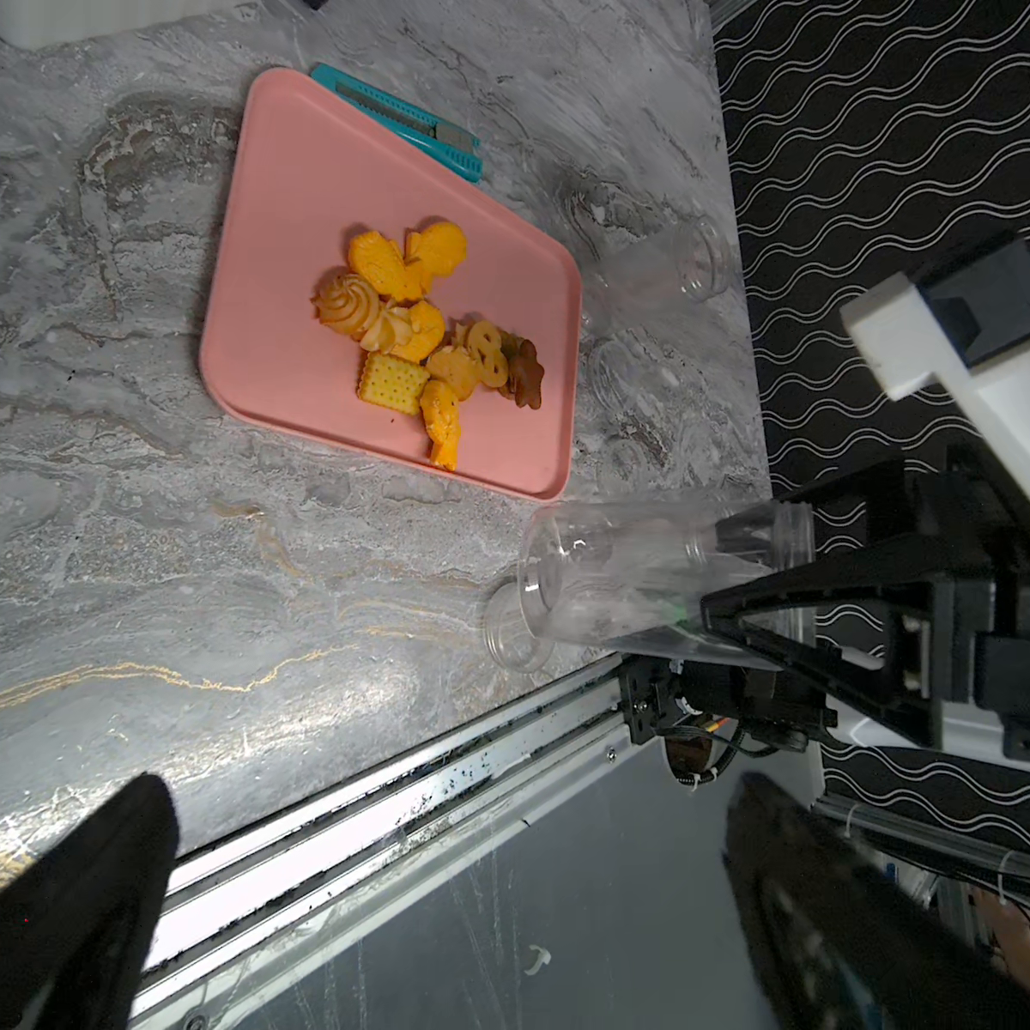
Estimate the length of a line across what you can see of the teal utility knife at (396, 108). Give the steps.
True size ≈ 12.6 cm
Opposite edges: (331, 66), (483, 166)
Apparent size = √((483 − 331)² + (166 − 66)²) = 182 px
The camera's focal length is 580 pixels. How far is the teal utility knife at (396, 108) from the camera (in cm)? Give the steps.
Distance = focal length × true size ÷ apparent size = 580 × 12.6 ÷ 182 = 40.2 cm
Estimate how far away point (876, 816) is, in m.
0.702
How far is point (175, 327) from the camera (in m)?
0.323
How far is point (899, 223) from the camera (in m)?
0.662
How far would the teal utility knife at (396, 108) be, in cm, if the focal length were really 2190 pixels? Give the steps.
Distance = focal length × true size ÷ apparent size = 2190 × 12.6 ÷ 182 = 151.6 cm
